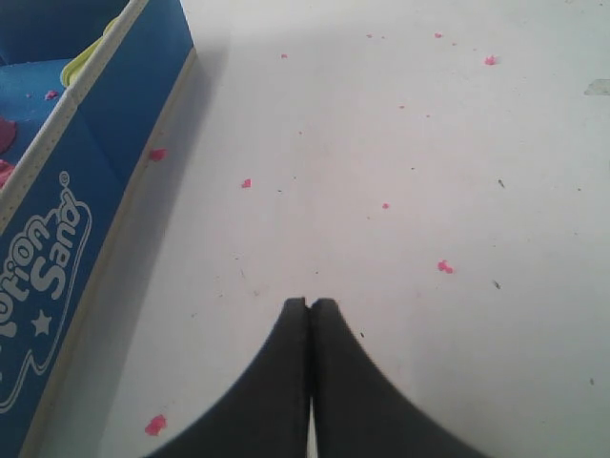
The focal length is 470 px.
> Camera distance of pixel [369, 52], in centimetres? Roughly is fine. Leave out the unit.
44
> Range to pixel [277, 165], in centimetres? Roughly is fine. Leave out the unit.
35
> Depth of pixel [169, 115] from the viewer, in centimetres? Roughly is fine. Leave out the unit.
41
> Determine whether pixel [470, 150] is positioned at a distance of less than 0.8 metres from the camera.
Yes.
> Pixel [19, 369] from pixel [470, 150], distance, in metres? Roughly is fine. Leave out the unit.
0.30
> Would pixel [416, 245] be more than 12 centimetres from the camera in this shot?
Yes.
